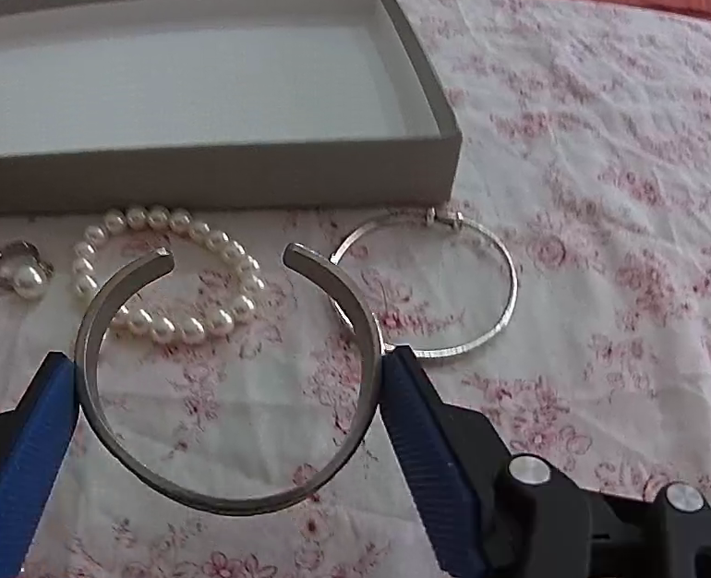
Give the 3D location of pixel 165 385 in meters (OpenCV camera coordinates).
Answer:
(-0.059, 0.032, 0.174)

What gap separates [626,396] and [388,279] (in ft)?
0.324

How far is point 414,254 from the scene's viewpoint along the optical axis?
8.65 inches

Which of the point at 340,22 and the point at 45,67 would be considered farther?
the point at 340,22

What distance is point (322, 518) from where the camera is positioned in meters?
0.151

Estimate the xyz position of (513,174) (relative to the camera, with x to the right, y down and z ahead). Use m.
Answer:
(0.076, -0.051, 0.258)

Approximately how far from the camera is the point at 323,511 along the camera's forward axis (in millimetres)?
152

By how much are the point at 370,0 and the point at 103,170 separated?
0.784 feet

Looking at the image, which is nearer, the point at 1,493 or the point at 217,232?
the point at 1,493

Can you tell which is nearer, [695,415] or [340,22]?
[695,415]

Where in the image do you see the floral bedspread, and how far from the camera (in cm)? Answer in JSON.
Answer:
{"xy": [694, 308], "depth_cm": 20.9}

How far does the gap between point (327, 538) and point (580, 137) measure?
23.7cm

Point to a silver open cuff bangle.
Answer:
(233,382)

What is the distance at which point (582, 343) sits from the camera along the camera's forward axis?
0.196 m

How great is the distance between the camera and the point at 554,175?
0.258 m

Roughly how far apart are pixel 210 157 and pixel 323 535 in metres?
0.138

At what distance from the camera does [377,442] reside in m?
0.168

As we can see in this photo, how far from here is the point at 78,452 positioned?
0.504ft

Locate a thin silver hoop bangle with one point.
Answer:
(454, 281)

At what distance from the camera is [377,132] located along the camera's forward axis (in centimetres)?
26.8
